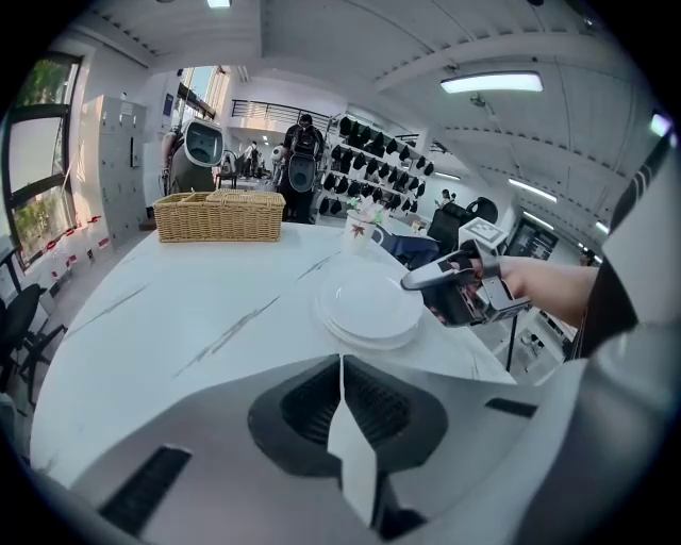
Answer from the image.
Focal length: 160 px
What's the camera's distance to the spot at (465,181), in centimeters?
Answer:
about 365.0 centimeters
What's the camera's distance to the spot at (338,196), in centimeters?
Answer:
about 243.4 centimeters
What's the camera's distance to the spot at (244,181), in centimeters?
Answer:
about 321.0 centimeters
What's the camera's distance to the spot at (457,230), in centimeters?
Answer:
about 164.3 centimeters
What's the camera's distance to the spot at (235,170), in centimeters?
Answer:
about 236.3 centimeters
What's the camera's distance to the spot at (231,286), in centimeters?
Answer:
about 22.9 centimeters
